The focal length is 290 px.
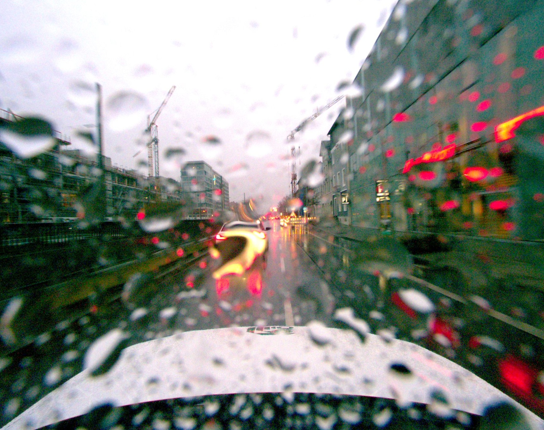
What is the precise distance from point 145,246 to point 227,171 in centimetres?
3186

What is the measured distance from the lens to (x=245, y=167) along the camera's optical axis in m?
39.0

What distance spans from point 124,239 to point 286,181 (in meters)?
33.9

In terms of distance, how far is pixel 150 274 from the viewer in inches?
286

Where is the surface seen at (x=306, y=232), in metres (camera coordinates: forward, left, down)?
(48.88, -5.73, 2.88)

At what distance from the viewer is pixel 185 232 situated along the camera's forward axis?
1104 centimetres

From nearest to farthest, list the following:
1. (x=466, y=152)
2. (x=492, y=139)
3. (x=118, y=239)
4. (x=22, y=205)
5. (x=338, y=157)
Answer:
(x=118, y=239)
(x=492, y=139)
(x=466, y=152)
(x=338, y=157)
(x=22, y=205)

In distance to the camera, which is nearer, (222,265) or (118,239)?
(118,239)

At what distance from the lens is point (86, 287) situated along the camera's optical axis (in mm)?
4856

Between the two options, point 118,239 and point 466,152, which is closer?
point 118,239

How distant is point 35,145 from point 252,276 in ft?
36.7

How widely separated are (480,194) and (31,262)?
1721 centimetres

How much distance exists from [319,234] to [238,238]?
131 ft

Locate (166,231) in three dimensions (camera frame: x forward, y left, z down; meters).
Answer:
(9.16, 3.41, 0.53)

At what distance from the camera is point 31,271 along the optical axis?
406 centimetres

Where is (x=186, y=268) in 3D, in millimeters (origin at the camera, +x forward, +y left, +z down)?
(9027, 2710, 1670)

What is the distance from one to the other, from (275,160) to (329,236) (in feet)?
67.0

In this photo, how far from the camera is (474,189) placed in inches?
576

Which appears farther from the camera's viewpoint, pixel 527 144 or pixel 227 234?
pixel 527 144

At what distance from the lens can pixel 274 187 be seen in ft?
131

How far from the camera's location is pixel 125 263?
632cm

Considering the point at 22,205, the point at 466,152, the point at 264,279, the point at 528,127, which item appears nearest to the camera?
the point at 264,279

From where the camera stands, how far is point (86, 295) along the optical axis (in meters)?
4.84
